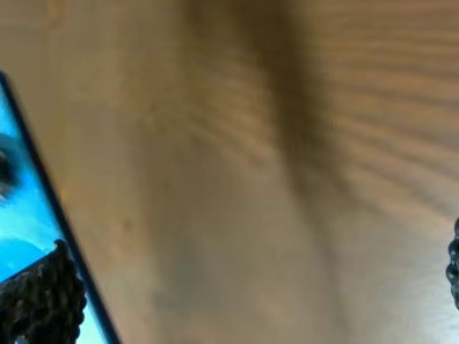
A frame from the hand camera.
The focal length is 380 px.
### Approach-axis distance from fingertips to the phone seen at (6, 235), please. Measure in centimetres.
6.1 centimetres along the approach axis.

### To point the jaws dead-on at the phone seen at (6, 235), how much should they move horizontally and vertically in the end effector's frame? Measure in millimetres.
To center the phone seen at (6, 235) on the tool axis, the gripper moves 111 millimetres to the left and 40 millimetres down.

